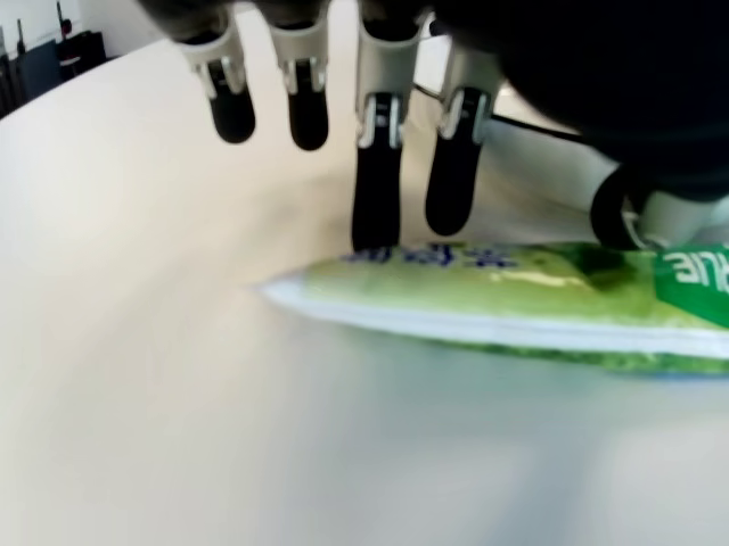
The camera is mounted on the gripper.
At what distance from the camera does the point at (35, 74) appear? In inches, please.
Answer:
107.4 inches
